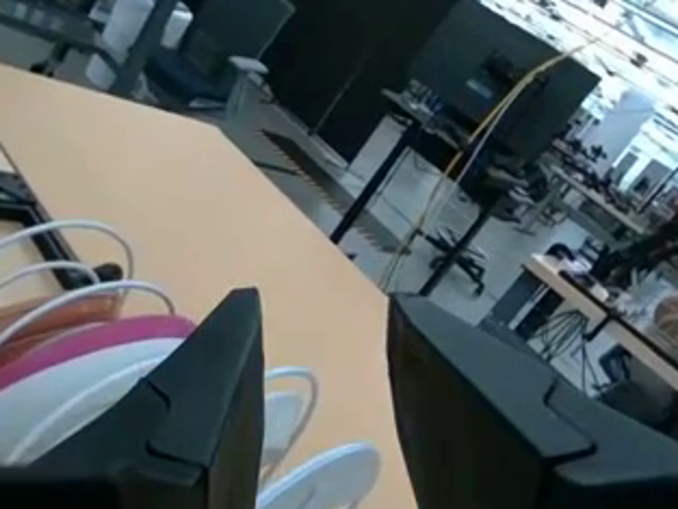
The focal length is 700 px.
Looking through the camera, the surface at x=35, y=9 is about 323 cm away.
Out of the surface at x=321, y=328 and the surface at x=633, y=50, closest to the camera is the surface at x=321, y=328.
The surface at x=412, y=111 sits 301 cm from the camera.
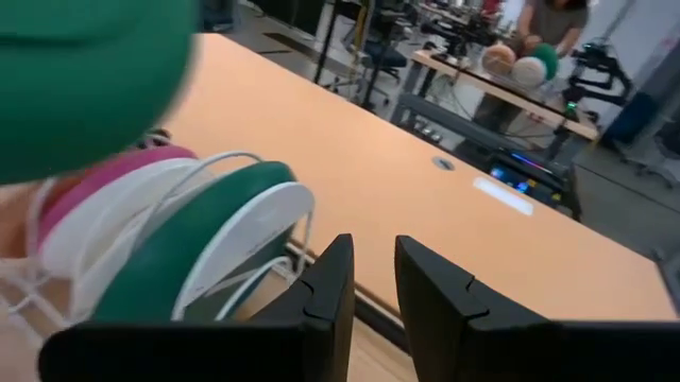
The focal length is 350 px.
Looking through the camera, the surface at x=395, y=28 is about 267 cm away.
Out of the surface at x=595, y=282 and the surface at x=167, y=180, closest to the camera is the surface at x=167, y=180.
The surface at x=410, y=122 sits 270 cm from the camera.
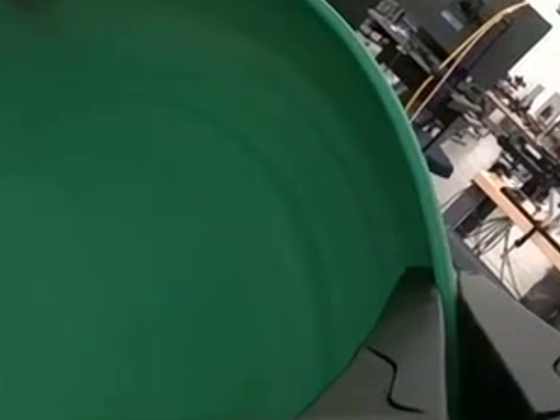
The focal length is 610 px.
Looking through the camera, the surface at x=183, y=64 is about 18 cm away.
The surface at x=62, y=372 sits 18 cm from the camera.
